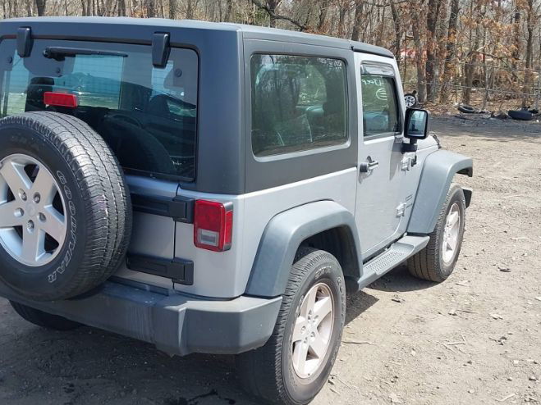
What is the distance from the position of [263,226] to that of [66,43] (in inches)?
54.7

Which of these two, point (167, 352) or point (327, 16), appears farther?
point (327, 16)

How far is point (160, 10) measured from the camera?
98.8 feet

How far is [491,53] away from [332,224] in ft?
63.4

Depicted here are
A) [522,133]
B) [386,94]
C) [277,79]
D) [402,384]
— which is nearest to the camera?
[277,79]

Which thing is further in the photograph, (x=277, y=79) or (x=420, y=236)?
(x=420, y=236)

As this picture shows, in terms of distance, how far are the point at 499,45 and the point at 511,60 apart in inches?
39.6

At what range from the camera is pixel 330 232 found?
394cm

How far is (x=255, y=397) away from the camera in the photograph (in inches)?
140

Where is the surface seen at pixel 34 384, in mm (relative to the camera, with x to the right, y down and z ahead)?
(-1374, 1061, 3799)

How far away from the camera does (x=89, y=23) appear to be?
3.31 meters

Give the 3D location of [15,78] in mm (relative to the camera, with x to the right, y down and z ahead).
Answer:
(-1414, -688, 3632)

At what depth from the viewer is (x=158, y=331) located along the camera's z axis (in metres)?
3.04

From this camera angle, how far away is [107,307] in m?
3.18

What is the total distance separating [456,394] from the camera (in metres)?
3.94

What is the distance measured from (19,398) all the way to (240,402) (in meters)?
1.24

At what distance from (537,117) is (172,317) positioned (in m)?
18.0

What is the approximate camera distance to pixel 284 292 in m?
3.30

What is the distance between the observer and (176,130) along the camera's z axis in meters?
3.11

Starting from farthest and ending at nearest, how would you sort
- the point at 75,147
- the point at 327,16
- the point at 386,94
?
the point at 327,16
the point at 386,94
the point at 75,147

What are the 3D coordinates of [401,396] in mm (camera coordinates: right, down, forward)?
(772, 1143, 3894)

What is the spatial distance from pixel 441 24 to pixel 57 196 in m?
20.6

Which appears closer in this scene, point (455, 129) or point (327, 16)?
point (455, 129)
